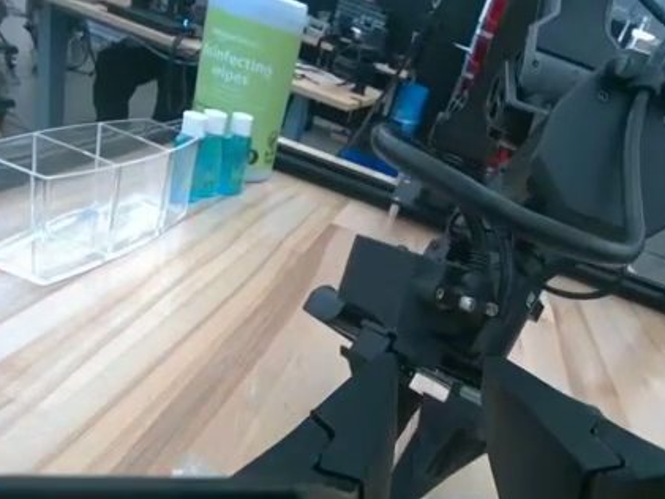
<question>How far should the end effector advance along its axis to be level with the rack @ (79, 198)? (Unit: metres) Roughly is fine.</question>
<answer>0.25 m</answer>
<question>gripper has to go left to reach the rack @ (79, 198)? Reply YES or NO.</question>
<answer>YES</answer>
